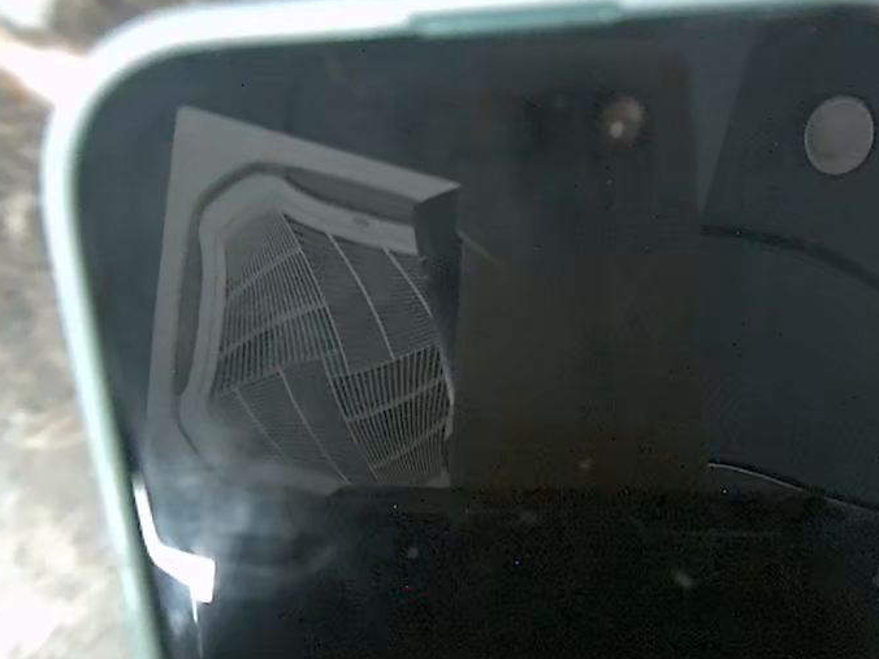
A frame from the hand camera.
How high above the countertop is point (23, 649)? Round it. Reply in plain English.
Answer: Its height is 0 inches.
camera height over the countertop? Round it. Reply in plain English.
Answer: The camera is at 4 inches.
